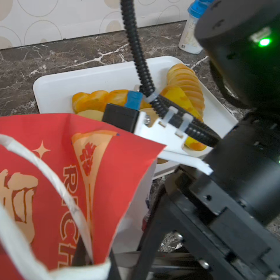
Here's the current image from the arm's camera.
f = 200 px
Prompt: What's the as-the-crow-flies distance from the flat white rectangular tray at (88,82) to point (10,85)?
[1] 55.2 centimeters
[2] 16.5 centimeters
[3] 36.9 centimeters
[4] 24.7 centimeters
Response: [2]

Prompt: From where this photo was taken, how far away is the flat white rectangular tray at (88,82)?
[1] 41.9 centimeters
[2] 25.0 centimeters
Response: [1]

Prompt: Tell me which of point (78,98) and point (195,274) is more distant from the lens.
[1] point (78,98)
[2] point (195,274)
Response: [1]

